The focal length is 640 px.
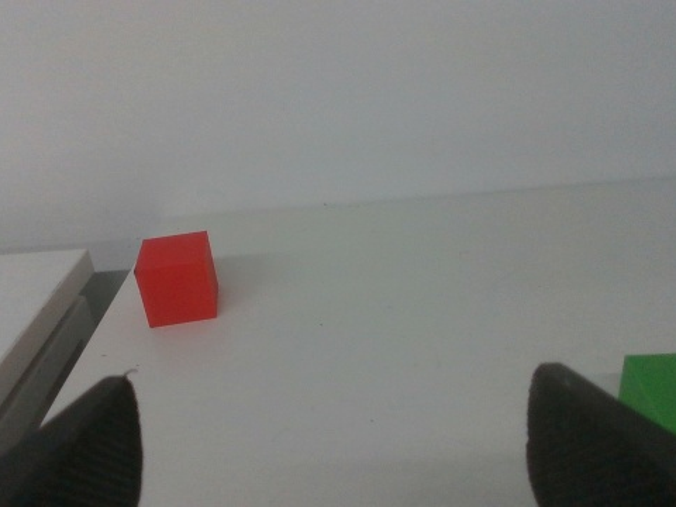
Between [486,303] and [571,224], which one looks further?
[571,224]

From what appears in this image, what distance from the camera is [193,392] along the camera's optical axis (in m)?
0.41

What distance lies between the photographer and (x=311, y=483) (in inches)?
13.18

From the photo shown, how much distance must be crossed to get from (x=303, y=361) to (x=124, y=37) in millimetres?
349

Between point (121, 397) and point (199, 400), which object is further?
point (199, 400)

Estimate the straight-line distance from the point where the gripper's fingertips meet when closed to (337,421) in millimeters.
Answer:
264

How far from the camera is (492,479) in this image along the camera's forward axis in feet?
1.07

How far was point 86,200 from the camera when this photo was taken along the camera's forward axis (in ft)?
2.15

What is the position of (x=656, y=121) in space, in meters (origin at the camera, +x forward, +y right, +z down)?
(0.607, 0.297, -0.123)

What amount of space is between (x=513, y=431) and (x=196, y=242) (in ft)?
0.87

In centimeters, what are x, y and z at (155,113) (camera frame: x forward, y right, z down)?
(60.8, -17.5, -13.4)

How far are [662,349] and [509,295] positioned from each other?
4.22 inches

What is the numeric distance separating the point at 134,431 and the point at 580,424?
0.245ft

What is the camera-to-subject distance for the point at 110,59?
58.3 cm

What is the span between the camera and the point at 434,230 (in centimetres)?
57.9

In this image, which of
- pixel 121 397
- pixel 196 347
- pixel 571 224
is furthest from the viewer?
pixel 571 224

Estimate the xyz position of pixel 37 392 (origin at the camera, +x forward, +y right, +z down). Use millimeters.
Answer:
(477, -227, 105)

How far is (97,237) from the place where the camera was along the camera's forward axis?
0.68 metres

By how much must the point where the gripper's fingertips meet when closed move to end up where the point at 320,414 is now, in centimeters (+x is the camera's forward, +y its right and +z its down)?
(26.1, -1.1, 6.7)

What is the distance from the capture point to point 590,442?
0.10 meters

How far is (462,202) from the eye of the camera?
62.5 cm

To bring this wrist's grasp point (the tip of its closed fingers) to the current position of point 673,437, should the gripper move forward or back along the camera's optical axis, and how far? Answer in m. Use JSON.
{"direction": "back", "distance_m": 0.029}

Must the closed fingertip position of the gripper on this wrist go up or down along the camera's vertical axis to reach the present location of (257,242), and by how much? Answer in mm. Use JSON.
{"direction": "up", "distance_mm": 39}

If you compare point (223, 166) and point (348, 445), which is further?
point (223, 166)

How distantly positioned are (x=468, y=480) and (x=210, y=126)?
418mm

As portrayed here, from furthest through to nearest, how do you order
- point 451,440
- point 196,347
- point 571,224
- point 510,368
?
point 571,224 → point 196,347 → point 510,368 → point 451,440

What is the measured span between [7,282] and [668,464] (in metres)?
0.59
